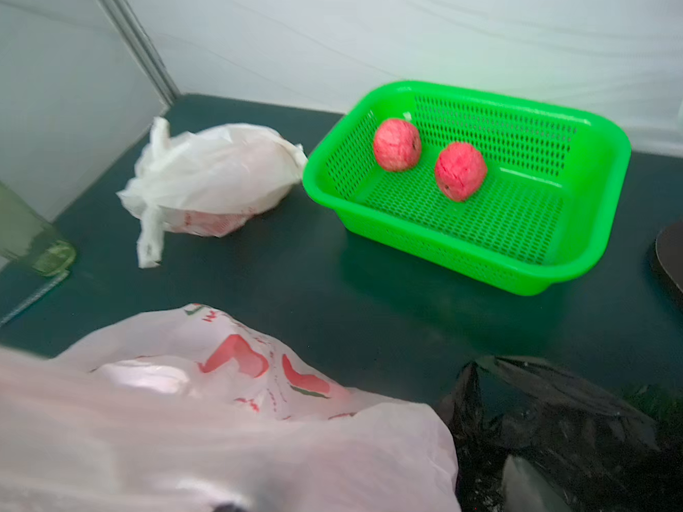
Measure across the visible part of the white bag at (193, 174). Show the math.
Actual size ≈ 23.8 cm
Edges: (124, 206), (280, 136)
Size in the image = sqrt((280 - 124)^2 + (206 - 136)^2) = 171 px
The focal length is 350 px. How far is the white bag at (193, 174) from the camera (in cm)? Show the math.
Depth = focal length * actual size / size in the image = 350 * 23.8 / 171 = 48.7 cm
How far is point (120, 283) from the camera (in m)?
0.538
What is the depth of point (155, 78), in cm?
76.2
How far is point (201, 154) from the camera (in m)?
0.483
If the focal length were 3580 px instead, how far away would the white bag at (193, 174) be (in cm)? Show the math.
Depth = focal length * actual size / size in the image = 3580 * 23.8 / 171 = 498.3 cm
